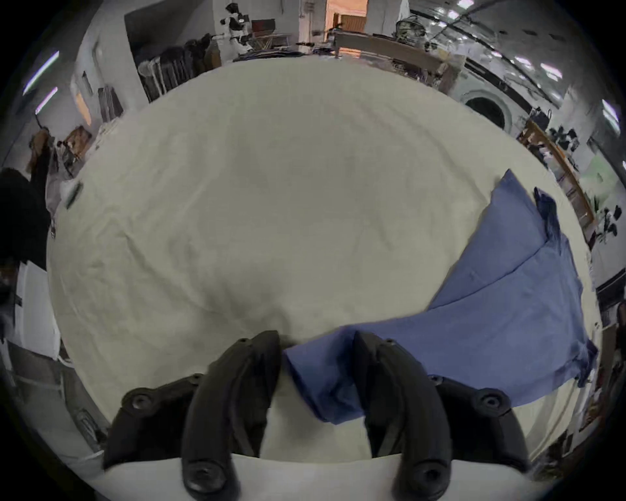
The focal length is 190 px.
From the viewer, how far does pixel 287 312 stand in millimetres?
116

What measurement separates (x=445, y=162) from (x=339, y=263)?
0.703ft

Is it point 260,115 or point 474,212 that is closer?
point 474,212

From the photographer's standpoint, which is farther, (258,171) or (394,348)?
(258,171)

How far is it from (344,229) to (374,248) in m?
0.027

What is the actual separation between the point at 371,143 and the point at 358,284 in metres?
0.169

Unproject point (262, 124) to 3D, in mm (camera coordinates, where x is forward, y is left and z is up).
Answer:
(196, 65, 162)

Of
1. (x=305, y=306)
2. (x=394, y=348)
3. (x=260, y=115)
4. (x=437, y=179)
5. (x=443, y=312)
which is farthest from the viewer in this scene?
(x=260, y=115)

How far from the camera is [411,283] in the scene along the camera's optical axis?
127 mm

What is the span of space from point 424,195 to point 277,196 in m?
0.143

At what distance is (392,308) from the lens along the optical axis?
12.0cm

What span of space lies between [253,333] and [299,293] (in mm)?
41

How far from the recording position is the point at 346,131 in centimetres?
19.6

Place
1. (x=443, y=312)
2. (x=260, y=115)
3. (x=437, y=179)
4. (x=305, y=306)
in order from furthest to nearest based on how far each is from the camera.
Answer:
1. (x=260, y=115)
2. (x=437, y=179)
3. (x=443, y=312)
4. (x=305, y=306)

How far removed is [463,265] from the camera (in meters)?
0.135

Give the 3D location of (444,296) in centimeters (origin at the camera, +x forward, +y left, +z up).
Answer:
(13.4, -11.5, -4.0)

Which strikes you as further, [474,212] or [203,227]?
[474,212]

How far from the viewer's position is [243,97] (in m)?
0.237

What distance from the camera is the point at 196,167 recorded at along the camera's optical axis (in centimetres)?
16.1

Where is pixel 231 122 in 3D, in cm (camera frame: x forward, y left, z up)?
(19.9, 11.2, 17.6)

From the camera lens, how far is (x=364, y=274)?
129 mm

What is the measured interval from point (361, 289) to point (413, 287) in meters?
0.042

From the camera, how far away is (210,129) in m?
0.192
